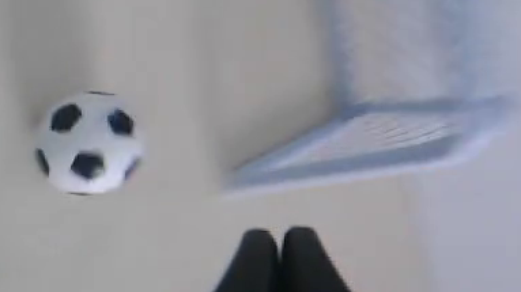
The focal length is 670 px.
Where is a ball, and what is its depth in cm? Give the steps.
Position in the image: (87, 144)
Endpoints: (37, 161), (136, 128)
Size in the image = √((136 − 37)² + (161 − 128)²) = 104 px
True size ≈ 3.8 cm
Distance from the camera = focal length × true size ÷ size in the image = 670 × 3.8 ÷ 104 = 24.5 cm
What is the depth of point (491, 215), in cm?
36.0
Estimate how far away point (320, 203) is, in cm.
32.4
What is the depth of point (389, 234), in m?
0.355
